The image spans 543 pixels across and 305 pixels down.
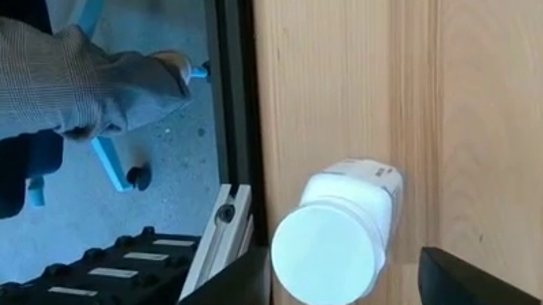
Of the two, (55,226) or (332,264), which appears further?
(55,226)

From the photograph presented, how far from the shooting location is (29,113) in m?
0.624

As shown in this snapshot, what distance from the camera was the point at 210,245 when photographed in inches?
9.39

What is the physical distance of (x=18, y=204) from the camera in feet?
2.462

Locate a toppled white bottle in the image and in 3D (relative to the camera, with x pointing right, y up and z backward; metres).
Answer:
(334, 229), at (0.022, -0.027, -0.151)

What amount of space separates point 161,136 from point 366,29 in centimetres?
105.3

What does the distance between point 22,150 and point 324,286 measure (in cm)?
70.2

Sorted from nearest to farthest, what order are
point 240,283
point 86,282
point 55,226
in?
point 240,283
point 86,282
point 55,226

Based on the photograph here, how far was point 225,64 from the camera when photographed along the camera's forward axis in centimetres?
25.3

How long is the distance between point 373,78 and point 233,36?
8.0 centimetres

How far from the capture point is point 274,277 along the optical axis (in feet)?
0.848

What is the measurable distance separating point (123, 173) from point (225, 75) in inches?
42.04

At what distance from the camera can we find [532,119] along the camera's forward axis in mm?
195

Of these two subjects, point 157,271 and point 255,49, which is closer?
point 255,49

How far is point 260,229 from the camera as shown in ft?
0.844

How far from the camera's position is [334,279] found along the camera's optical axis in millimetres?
152

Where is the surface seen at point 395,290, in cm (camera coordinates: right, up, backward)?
(6.7, -7.5, -23.0)

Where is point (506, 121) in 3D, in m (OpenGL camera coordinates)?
(0.110, 0.015, -0.199)
